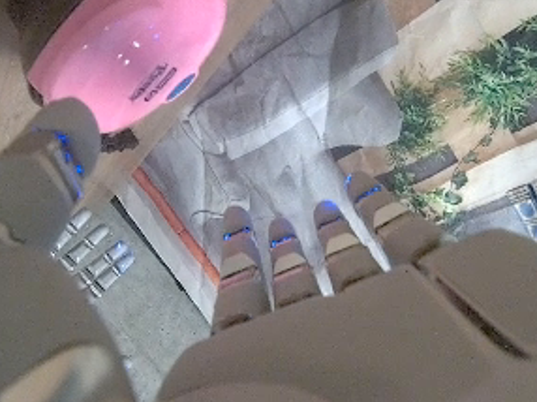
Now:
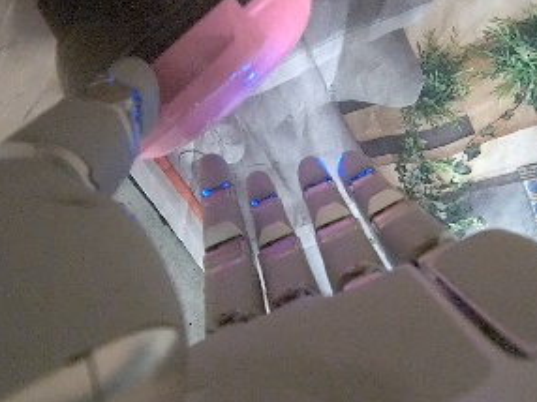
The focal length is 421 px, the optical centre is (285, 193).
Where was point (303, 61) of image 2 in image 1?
[294, 114]
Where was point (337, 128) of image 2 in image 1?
[333, 174]
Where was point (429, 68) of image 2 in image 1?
[405, 104]
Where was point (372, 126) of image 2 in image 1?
[364, 167]
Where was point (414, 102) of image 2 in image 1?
[396, 138]
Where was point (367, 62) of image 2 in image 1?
[351, 108]
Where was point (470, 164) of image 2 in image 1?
[459, 193]
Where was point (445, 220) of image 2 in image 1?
hidden
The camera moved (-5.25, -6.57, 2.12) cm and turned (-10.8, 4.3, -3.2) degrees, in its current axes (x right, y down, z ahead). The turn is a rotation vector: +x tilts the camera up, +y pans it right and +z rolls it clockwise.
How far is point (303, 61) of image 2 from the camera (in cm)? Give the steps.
Match in image 1: (294, 114)
Lens distortion: small, but non-square pixels can throw off triangulation
Depth ≈ 65.1 cm
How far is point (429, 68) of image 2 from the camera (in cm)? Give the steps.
Match in image 1: (405, 104)
Lens distortion: small, but non-square pixels can throw off triangulation
Depth ≈ 54.2 cm
